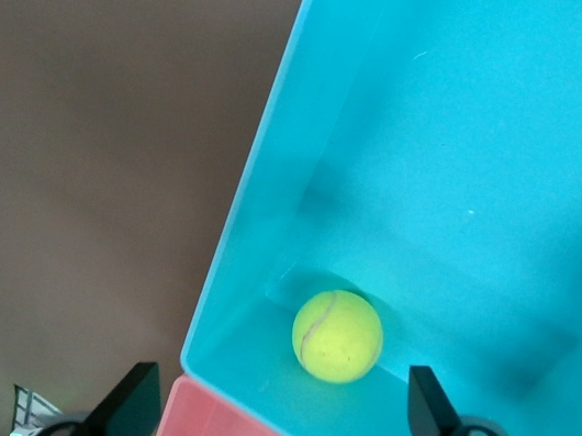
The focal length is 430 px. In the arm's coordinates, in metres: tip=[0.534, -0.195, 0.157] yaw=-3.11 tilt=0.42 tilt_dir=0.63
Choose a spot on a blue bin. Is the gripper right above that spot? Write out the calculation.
Blue bin: pixel (488, 119)
Going straight down, the gripper lands at: (373, 234)
Gap right in the image ≈ 0.066 m
Gap up in the image ≈ 0.081 m
Image right, in the arm's axes = (cos(yaw), sin(yaw)) = (cos(-3.11), sin(-3.11)) = (-1.000, -0.032)
Image up, in the arm's axes = (-sin(yaw), cos(yaw)) = (0.032, -1.000)
Move = gap right * image right + gap up * image up = 0.066 * (-1.000, -0.032) + 0.081 * (0.032, -1.000) = (-0.063, -0.083) m
Target = tip + move = (0.534, -0.195) + (-0.063, -0.083) = (0.471, -0.278) m
Distance to move = sqrt((-0.063)^2 + (-0.083)^2) = 0.104 m
Lined up (within 0.02 m)? 0.104 >= 0.02, so no
